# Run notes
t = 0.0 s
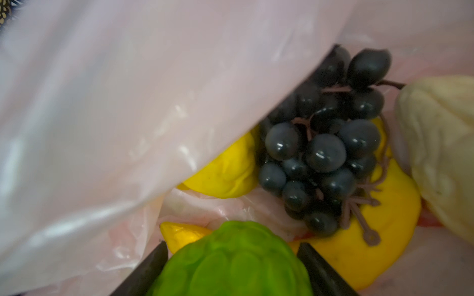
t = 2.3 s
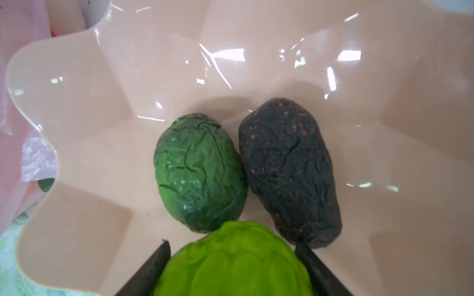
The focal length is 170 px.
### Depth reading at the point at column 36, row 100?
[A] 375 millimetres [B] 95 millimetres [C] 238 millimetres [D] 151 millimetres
[B]

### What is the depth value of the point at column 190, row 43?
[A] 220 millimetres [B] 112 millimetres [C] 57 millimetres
[B]

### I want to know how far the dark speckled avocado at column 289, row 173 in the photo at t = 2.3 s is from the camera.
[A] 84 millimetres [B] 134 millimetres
[A]

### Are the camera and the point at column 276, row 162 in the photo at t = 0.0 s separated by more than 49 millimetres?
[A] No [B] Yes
[B]

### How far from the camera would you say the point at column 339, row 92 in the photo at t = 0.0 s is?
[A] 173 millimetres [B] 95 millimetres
[B]

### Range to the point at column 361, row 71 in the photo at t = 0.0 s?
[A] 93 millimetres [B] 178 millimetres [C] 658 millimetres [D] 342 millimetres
[A]

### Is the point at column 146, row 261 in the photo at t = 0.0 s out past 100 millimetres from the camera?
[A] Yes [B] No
[B]

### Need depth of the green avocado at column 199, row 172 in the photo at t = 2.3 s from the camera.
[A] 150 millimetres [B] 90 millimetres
[B]

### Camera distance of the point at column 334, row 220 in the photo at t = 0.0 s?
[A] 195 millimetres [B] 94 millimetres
[B]

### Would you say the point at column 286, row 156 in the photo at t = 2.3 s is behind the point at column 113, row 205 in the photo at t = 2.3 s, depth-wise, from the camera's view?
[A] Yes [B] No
[B]

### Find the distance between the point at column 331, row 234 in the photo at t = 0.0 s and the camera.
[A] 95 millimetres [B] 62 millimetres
[A]

